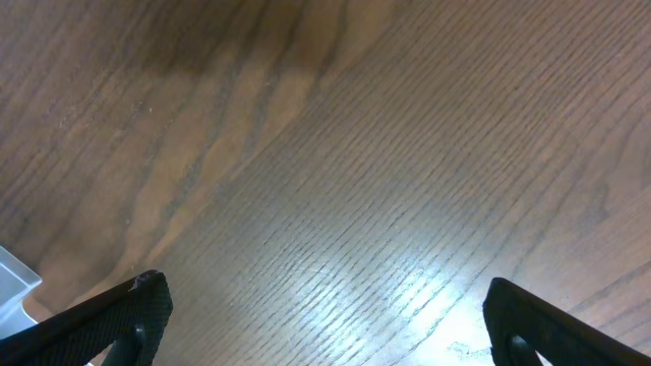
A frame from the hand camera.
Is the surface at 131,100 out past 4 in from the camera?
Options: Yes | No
Yes

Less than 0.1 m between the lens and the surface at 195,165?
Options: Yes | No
No

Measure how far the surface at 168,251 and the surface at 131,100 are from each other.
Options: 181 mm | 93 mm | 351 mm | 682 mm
93 mm

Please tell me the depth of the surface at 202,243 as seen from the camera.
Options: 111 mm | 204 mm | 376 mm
204 mm

